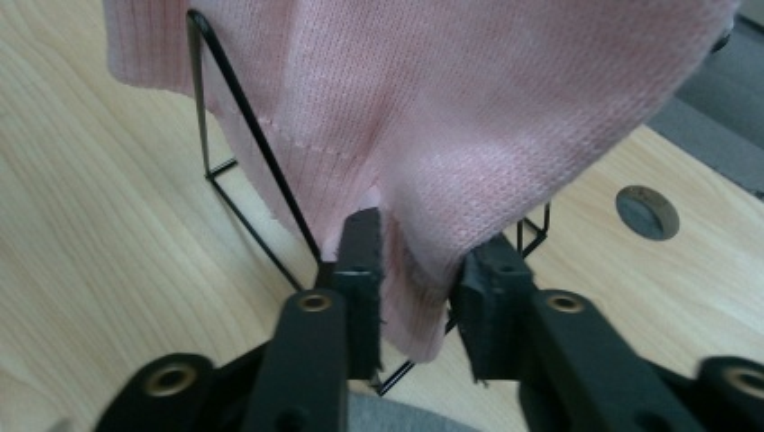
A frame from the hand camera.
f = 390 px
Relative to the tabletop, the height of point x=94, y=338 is 0.0 centimetres.
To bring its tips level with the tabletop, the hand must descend 14.4 centimetres.
